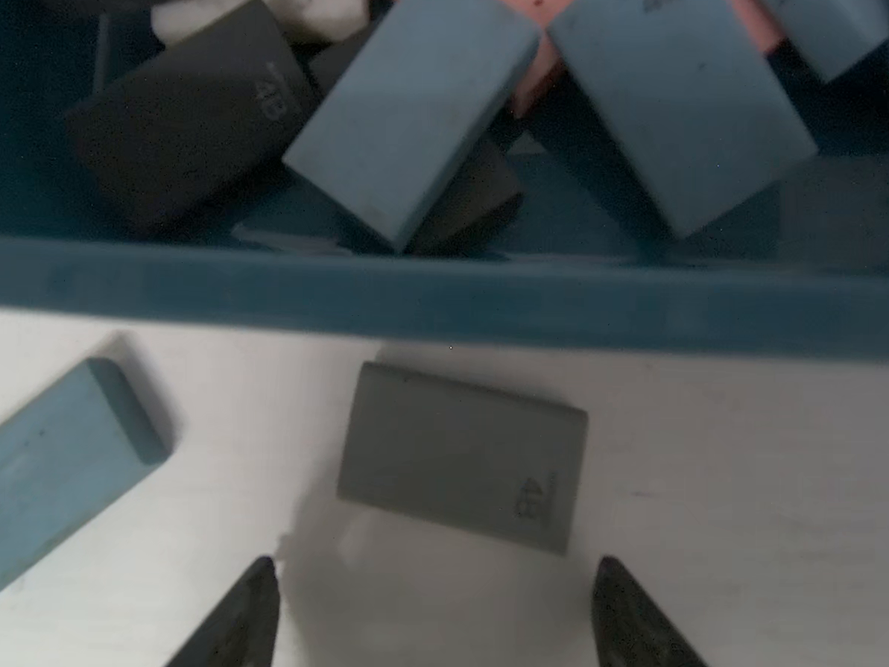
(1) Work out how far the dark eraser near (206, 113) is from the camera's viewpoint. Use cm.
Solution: 9.5 cm
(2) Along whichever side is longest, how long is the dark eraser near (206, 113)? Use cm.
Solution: 4.4 cm
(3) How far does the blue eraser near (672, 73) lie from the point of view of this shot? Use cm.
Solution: 8.3 cm
